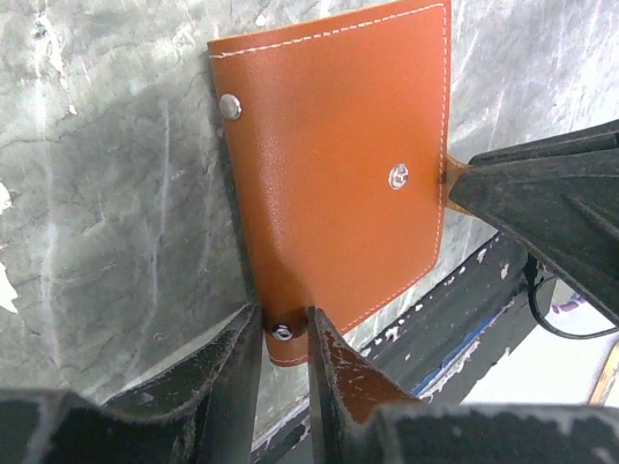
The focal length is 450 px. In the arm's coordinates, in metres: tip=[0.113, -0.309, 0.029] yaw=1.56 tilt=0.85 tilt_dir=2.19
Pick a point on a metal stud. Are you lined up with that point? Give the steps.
Metal stud: at (230, 106)
Where the gripper would land if lowered straight down: (291, 311)
Gap right in the image ≈ -0.018 m
Gap up in the image ≈ 0.067 m
Image right, in the arm's axes = (cos(yaw), sin(yaw)) = (cos(1.56), sin(1.56)) = (0.011, 1.000)
Image up, in the arm's axes = (-sin(yaw), cos(yaw)) = (-1.000, 0.011)
Move = gap right * image right + gap up * image up = -0.018 * (0.011, 1.000) + 0.067 * (-1.000, 0.011) = (-0.067, -0.017) m
Goal = tip + move = (0.113, -0.309) + (-0.067, -0.017) = (0.046, -0.326) m
Length of the move = sqrt((-0.067)^2 + (-0.017)^2) = 0.069 m
Lined up (within 0.02 m)? 0.069 >= 0.02, so no
